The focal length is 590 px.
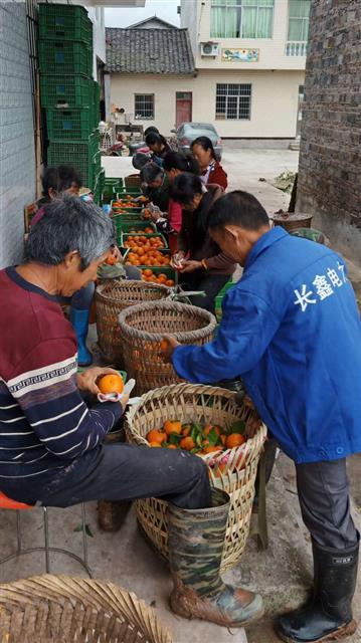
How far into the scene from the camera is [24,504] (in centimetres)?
222

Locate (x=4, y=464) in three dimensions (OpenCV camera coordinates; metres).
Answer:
(-0.63, 0.51, 2.10)

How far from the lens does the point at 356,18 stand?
8.98 meters

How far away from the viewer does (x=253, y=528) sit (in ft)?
9.73

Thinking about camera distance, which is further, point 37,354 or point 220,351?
point 220,351

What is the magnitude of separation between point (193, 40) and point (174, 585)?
3209cm

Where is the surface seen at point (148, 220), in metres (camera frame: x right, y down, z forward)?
(-0.44, -1.38, 8.03)

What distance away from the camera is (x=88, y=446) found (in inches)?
81.7

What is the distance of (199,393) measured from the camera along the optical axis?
10.2 ft

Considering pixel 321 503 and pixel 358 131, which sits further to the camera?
pixel 358 131

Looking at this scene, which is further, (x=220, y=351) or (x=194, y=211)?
(x=194, y=211)

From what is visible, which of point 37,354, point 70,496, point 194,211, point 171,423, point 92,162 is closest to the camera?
point 37,354

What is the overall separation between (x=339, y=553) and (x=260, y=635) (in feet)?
1.81

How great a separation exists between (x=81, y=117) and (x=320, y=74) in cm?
522

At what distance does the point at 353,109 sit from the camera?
9016 millimetres

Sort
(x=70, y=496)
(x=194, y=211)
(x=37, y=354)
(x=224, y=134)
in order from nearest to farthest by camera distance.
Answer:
(x=37, y=354)
(x=70, y=496)
(x=194, y=211)
(x=224, y=134)

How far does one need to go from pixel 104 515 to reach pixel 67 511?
1.05ft

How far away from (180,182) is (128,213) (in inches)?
144

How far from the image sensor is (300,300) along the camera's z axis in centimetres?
229

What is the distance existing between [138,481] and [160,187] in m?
6.10

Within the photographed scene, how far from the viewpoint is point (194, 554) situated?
91.7 inches

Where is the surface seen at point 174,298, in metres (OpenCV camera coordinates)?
(-0.05, -0.18, 4.67)

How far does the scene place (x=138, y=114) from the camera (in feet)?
104
